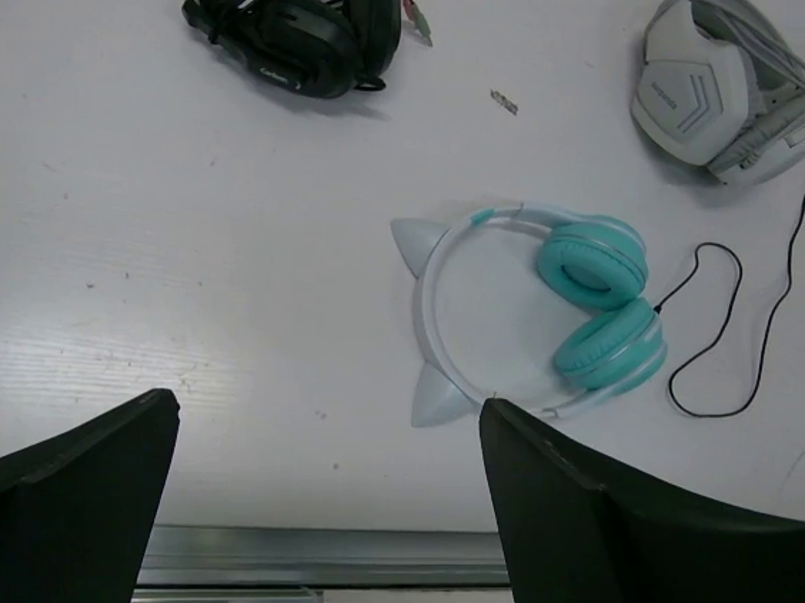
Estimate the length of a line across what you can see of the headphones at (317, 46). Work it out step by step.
Physical size: about 13.3 cm
Endpoints: (223, 46), (397, 46)
Size in pixels = 397 - 223 = 174 px
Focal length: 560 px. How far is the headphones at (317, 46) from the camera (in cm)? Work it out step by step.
Depth = focal length * physical size / size in pixels = 560 * 13.3 / 174 = 42.8 cm
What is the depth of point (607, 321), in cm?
44.2
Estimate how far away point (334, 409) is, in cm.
42.9
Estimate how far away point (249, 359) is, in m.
0.42
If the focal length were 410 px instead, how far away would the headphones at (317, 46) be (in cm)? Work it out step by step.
Depth = focal length * physical size / size in pixels = 410 * 13.3 / 174 = 31.3 cm
